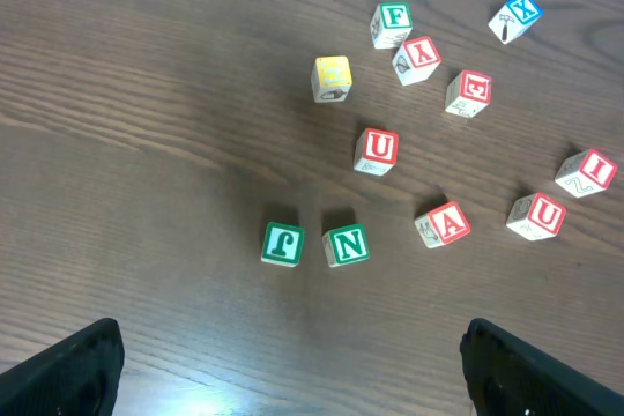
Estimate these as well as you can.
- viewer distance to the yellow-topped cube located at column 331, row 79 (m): 0.346
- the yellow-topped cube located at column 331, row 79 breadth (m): 0.036
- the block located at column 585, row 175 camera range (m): 0.345
